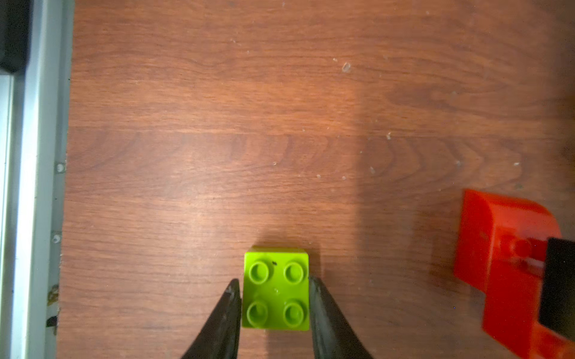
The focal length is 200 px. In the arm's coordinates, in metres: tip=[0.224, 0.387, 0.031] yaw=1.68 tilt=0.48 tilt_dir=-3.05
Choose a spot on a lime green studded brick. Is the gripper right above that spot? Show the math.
Lime green studded brick: at (276, 268)
Going straight down, the gripper lands at: (278, 291)
Error right in the picture ≈ -0.001 m
Error up in the picture ≈ 0.009 m
Picture right, in the arm's axes = (cos(yaw), sin(yaw)) = (cos(1.68), sin(1.68)) = (-0.109, 0.994)
Picture up, in the arm's axes = (-sin(yaw), cos(yaw)) = (-0.994, -0.109)
Move = error right × picture right + error up × picture up = -0.001 × (-0.109, 0.994) + 0.009 × (-0.994, -0.109) = (-0.009, -0.002) m
New position = tip + move = (0.224, 0.387) + (-0.009, -0.002) = (0.215, 0.385) m
Length of the move = √((-0.009)² + (-0.002)²) = 0.009 m
Lined up (within 0.02 m)? 0.009 < 0.02, so yes
